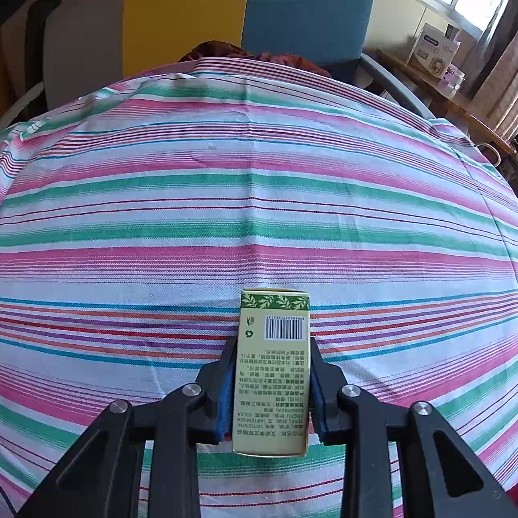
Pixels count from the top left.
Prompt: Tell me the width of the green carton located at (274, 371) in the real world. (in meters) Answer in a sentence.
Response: Measured across, the green carton located at (274, 371) comes to 0.030 m.

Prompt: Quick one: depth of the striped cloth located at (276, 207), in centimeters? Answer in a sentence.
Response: The striped cloth located at (276, 207) lies at roughly 16.4 cm from the camera.

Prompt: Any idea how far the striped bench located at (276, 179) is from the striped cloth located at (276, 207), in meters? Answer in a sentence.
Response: As the crow flies, the striped bench located at (276, 179) to the striped cloth located at (276, 207) is 0.028 m.

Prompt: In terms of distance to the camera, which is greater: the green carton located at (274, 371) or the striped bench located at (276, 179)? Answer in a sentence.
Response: Comparing the striped bench located at (276, 179) and the green carton located at (274, 371), the more distant object is the striped bench.

